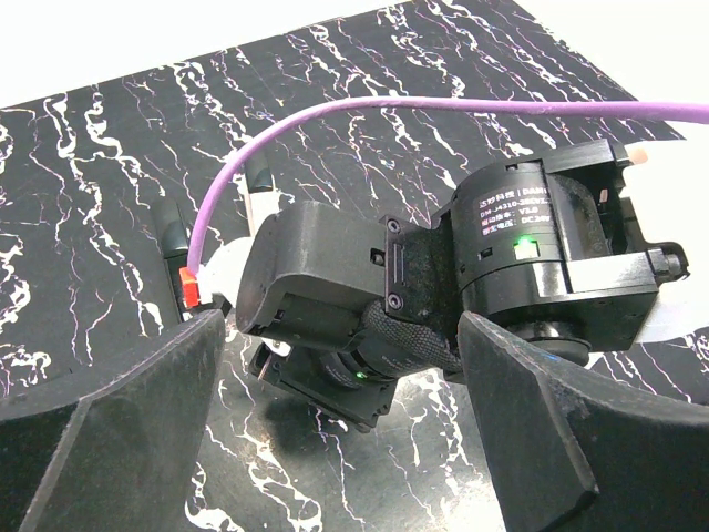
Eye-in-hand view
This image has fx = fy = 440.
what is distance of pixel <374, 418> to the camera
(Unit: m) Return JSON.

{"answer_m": 0.30}

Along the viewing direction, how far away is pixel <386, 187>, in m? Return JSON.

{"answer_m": 0.53}

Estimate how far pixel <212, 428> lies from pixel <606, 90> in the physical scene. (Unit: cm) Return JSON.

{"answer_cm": 74}

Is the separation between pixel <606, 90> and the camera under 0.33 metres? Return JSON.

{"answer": false}

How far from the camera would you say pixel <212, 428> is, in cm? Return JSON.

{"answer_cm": 37}

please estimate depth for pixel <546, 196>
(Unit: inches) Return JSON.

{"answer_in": 6}

